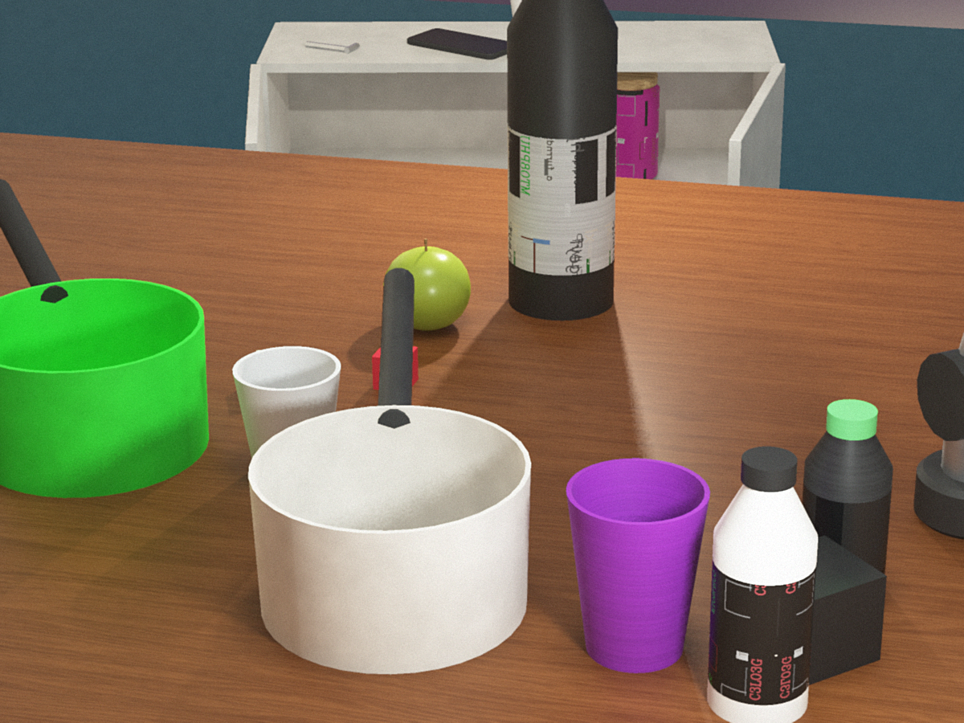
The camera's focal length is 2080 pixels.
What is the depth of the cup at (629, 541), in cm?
122.2
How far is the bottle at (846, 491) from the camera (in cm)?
127.3
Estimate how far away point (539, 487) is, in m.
1.430
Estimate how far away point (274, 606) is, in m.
1.239
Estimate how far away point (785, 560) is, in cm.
111.8
